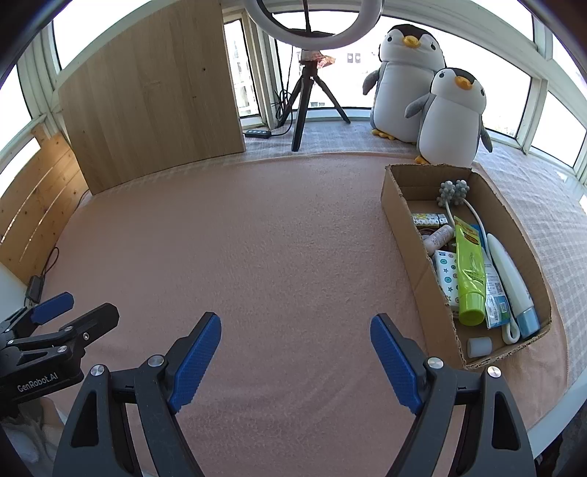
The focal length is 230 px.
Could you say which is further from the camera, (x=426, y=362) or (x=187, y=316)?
(x=187, y=316)

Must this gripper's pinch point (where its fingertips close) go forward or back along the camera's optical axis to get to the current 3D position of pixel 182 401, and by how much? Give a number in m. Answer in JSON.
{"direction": "back", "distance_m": 0.070}

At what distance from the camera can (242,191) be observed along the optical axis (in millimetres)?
361

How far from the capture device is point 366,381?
0.184 meters

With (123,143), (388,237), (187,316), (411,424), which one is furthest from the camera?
(123,143)

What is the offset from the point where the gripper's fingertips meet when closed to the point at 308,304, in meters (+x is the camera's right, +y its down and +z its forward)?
(0.013, 0.017, 0.109)

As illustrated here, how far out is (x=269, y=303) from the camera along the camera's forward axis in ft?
0.799

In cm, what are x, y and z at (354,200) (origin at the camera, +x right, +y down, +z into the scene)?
(8.8, -8.0, 31.9)

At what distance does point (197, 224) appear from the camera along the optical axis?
330 millimetres

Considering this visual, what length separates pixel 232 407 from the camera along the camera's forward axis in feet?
0.593

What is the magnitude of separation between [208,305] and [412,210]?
0.991ft

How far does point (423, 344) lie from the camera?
193 mm

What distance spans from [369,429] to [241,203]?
13.50 inches

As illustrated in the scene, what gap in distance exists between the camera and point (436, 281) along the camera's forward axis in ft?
0.548

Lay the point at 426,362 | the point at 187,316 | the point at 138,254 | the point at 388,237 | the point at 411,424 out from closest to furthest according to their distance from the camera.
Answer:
1. the point at 426,362
2. the point at 411,424
3. the point at 187,316
4. the point at 388,237
5. the point at 138,254

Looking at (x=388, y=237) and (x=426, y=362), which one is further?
(x=388, y=237)

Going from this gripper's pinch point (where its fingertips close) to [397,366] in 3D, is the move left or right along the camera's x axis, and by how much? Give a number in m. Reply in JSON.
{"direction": "right", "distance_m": 0.039}

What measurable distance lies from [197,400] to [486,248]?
15.35 inches

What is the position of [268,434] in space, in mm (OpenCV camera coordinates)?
(-25, 169, 163)

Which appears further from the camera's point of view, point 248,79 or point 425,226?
point 248,79

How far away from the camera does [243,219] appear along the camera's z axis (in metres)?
0.321

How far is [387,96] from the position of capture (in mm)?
356

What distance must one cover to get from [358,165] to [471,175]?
7.90 inches

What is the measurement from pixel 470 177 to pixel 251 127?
0.509 m

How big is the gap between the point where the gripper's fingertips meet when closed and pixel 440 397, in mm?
92

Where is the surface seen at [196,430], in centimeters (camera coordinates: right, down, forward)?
(-10.1, 18.1, 16.5)

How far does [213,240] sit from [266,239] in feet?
0.258
